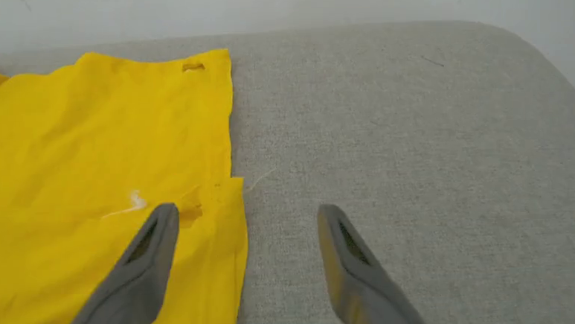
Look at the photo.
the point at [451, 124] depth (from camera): 28.5 centimetres
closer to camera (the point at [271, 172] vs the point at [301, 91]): the point at [271, 172]
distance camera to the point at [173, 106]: 27.8 centimetres
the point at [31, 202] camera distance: 21.7 centimetres
